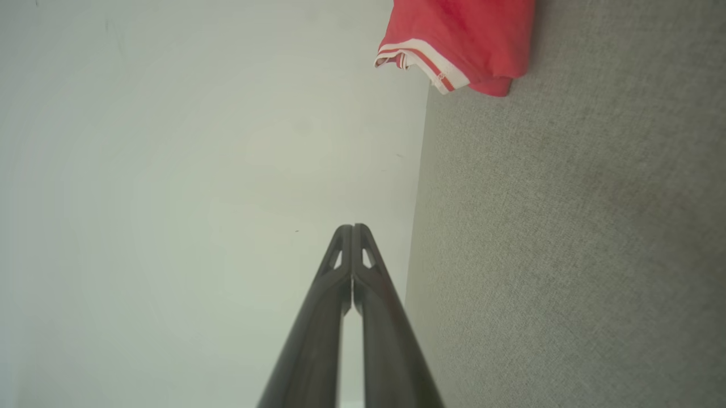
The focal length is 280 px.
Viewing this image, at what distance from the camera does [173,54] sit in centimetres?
46.6

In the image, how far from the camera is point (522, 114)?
18.2 cm

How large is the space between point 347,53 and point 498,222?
436 millimetres

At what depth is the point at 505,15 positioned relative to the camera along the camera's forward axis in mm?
167

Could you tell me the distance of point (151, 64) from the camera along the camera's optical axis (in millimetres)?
463

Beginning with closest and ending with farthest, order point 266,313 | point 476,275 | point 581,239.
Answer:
point 581,239 → point 476,275 → point 266,313

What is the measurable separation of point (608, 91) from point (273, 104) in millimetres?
519

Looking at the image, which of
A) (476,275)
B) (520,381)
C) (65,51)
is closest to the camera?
(520,381)

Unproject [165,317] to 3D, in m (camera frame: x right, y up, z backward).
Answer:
(-0.483, -0.225, -0.667)

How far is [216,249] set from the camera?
0.605m

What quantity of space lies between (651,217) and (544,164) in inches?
2.57

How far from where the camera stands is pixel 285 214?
1.976ft

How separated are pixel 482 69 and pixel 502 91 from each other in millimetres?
24

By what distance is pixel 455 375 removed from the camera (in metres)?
0.299

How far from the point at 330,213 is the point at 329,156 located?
12.7cm

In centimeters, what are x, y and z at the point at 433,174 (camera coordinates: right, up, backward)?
(9.0, 6.6, -35.9)

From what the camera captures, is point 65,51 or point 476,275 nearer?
point 476,275

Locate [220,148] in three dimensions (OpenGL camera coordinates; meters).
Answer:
(-0.275, 0.150, -0.533)

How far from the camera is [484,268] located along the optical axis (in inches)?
9.31

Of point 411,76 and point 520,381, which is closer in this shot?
point 520,381

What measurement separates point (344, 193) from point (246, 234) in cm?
23.1

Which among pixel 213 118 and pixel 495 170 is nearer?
pixel 495 170

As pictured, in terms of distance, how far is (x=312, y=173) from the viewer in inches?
23.03
